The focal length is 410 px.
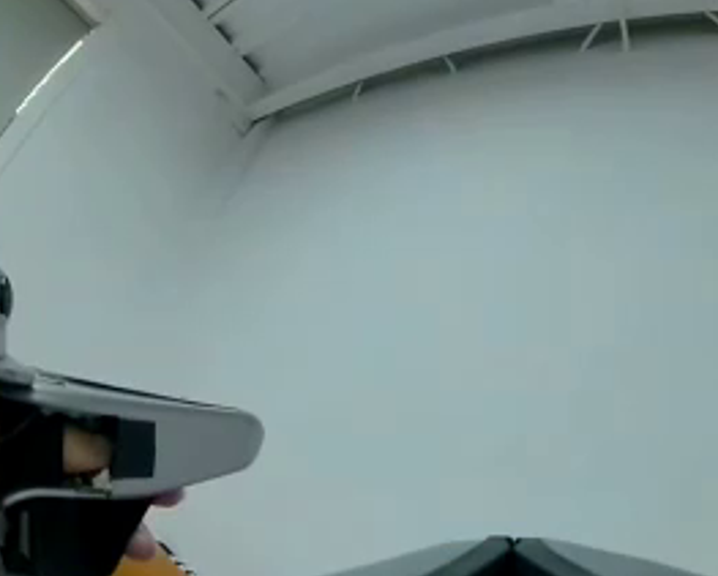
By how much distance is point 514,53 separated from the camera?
1484mm

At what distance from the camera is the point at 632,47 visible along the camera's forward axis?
112.2cm

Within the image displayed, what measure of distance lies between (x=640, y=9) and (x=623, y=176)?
690 mm

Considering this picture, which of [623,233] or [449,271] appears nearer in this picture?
[623,233]

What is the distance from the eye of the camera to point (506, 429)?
0.742 m

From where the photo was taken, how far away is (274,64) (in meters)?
2.314

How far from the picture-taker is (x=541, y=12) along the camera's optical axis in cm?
122.5

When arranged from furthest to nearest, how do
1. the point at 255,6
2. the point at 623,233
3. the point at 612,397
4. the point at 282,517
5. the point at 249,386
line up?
the point at 255,6 → the point at 249,386 → the point at 282,517 → the point at 623,233 → the point at 612,397

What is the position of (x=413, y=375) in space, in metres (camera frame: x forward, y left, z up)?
(0.959, -0.121, -0.204)

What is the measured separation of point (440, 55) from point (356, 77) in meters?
0.448

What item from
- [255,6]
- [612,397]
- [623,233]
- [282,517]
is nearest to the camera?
[612,397]

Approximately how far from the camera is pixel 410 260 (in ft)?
3.850

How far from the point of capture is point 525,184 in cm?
106.6

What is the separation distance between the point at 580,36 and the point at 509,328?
122.4 centimetres

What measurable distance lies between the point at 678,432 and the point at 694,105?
3.048 ft

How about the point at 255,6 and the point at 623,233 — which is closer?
the point at 623,233

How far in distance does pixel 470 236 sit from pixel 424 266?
0.150 meters

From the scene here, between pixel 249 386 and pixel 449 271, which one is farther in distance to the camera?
pixel 249 386

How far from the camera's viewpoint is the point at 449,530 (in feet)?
2.320

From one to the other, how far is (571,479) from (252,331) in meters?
1.154

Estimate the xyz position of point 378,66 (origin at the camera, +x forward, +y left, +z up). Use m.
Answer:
(1.792, -0.036, 0.972)

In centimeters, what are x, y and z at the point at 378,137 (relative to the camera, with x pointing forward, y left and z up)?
(168.5, -5.6, 60.3)

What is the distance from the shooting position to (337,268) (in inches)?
53.63
